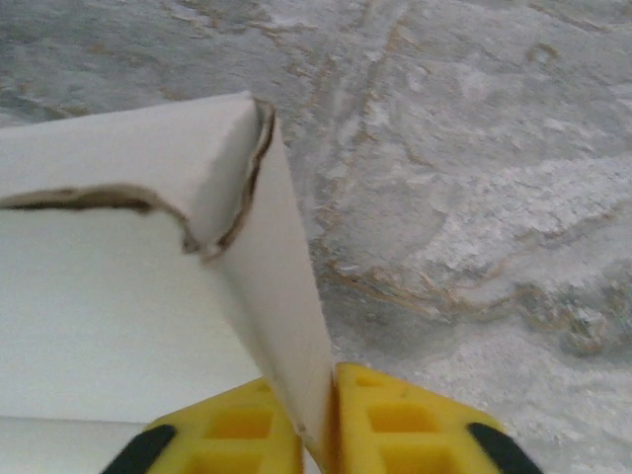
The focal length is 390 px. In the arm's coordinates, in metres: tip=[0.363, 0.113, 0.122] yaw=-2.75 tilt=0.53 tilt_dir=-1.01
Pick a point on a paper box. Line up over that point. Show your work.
Paper box: pixel (102, 338)
Where the gripper would land: (340, 322)
Error right in the image ≈ -0.070 m
Error up in the image ≈ 0.007 m, after correcting for the viewing angle (in raw pixels, the point is below the landing spot)
Image right, in the arm's axes = (cos(yaw), sin(yaw)) = (cos(-2.75), sin(-2.75)) = (-0.924, -0.382)
Image up, in the arm's axes = (-sin(yaw), cos(yaw)) = (0.382, -0.924)
Move = error right * image right + error up * image up = -0.070 * (-0.924, -0.382) + 0.007 * (0.382, -0.924) = (0.067, 0.020) m
Target = tip + move = (0.363, 0.113) + (0.067, 0.020) = (0.430, 0.133) m
Distance to move = sqrt(0.067^2 + 0.020^2) = 0.070 m
Lined up before moving (within 0.02 m)? 0.070 >= 0.02, so no
